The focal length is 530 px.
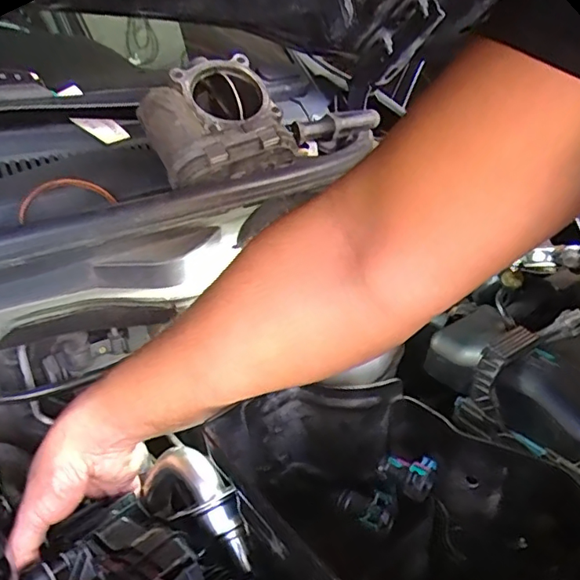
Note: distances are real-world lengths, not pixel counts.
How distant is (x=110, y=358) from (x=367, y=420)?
0.31 m

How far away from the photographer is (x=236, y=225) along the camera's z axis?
45.2 cm

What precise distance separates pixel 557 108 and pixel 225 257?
0.900ft

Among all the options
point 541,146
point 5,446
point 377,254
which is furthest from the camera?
point 5,446

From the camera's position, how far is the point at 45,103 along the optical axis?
1.503ft

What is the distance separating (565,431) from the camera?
1.062 feet

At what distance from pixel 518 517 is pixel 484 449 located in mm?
51

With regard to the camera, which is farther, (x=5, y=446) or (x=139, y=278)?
(x=5, y=446)

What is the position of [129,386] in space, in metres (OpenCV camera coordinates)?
(-0.107, 0.065, 0.353)

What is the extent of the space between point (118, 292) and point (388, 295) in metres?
0.22

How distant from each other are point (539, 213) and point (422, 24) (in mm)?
424

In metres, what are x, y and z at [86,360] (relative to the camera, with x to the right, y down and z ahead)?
(-0.207, 0.071, 0.537)

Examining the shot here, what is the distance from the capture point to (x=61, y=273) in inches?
14.94

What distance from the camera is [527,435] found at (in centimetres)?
34.4

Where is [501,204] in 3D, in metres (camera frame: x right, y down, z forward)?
(0.092, -0.038, 0.231)

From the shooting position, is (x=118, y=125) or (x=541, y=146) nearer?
(x=541, y=146)

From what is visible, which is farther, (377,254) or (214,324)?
(214,324)

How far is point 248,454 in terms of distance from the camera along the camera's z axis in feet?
1.16

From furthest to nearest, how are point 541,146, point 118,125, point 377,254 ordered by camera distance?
point 118,125 > point 377,254 > point 541,146

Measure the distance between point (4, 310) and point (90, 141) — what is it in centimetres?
20.2

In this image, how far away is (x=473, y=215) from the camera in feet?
0.77

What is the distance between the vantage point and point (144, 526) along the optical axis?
0.43m

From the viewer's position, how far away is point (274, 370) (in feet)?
1.00
